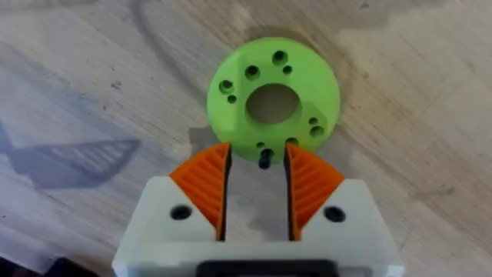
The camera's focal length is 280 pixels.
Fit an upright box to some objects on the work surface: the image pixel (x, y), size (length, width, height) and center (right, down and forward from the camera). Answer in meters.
1. green round disc: [258, 63]; [0.085, 0.082, 0.021]; [0.017, -0.027, 0.194] m

